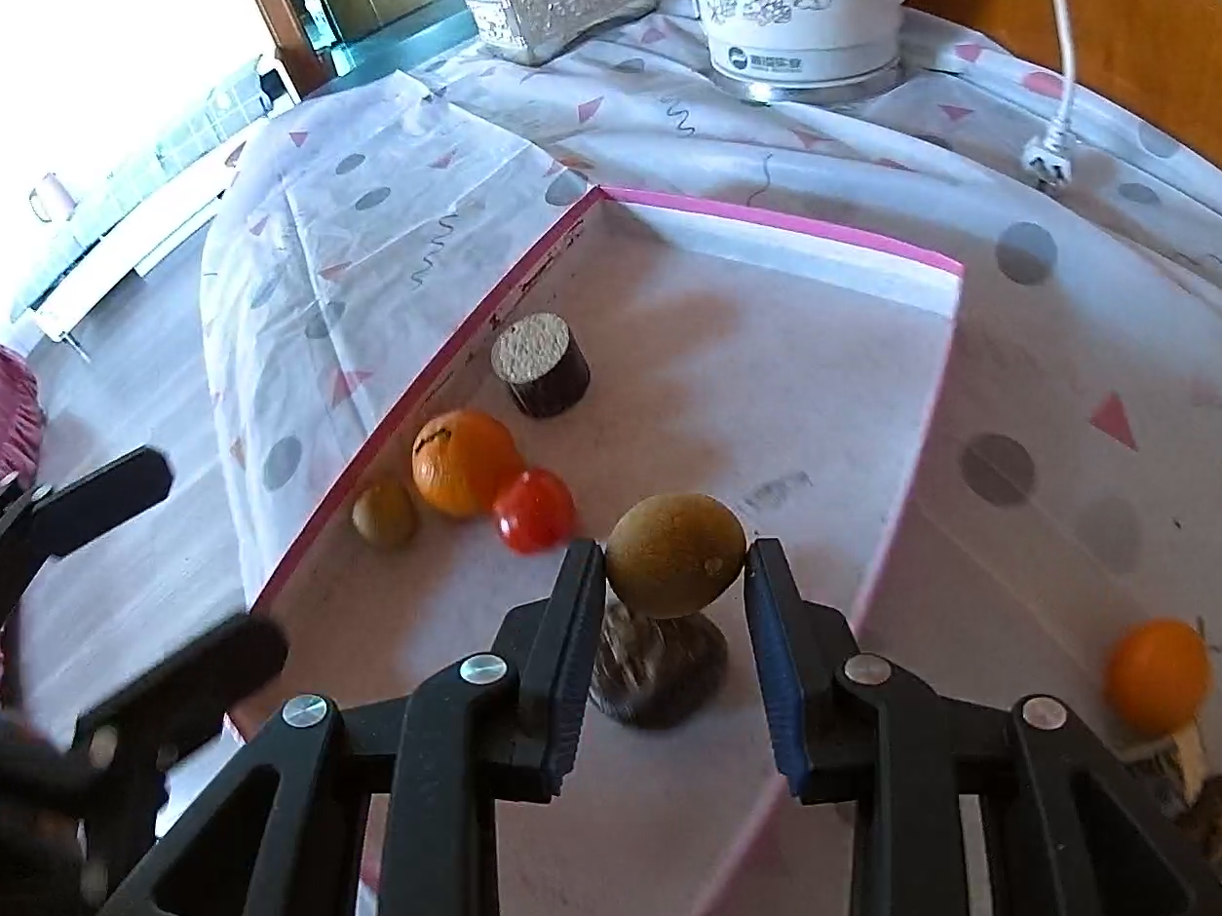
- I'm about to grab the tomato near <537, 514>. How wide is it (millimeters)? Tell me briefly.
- The tomato near <537, 514> is approximately 27mm in width.
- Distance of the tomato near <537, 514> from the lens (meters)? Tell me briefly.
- The estimated depth of the tomato near <537, 514> from the camera is 0.193m.
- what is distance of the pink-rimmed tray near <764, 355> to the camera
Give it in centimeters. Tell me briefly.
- The pink-rimmed tray near <764, 355> sits 24.5cm from the camera.
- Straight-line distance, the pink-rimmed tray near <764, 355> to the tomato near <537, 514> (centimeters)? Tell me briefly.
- The pink-rimmed tray near <764, 355> and the tomato near <537, 514> are 11.2cm apart.
